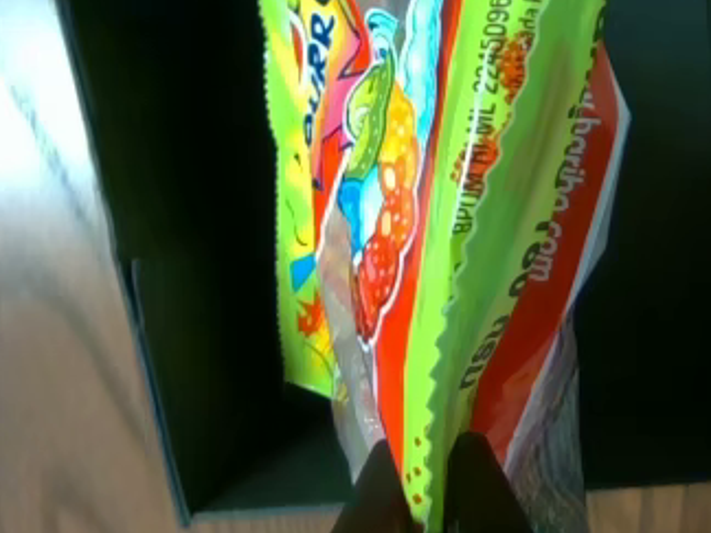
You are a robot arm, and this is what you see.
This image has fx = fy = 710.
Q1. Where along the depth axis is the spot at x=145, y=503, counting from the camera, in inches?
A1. It's 12.4 in away.

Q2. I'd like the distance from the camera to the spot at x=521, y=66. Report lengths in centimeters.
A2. I'd say 8.1 cm.

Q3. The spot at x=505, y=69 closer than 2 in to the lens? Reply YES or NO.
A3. NO

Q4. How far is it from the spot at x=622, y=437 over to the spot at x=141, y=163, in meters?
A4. Somewhere around 0.162 m.

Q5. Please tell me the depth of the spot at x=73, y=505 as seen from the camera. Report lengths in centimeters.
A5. About 32.2 cm from the camera.

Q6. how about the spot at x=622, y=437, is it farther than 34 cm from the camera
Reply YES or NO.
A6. NO

